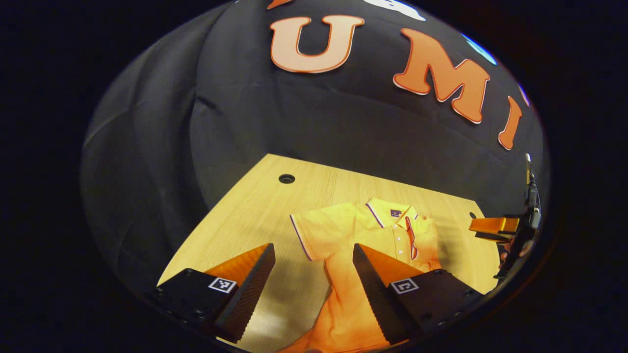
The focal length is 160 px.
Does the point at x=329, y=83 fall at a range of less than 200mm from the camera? No.
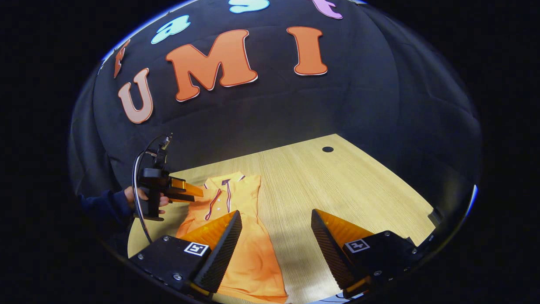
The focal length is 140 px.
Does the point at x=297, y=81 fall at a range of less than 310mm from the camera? No.
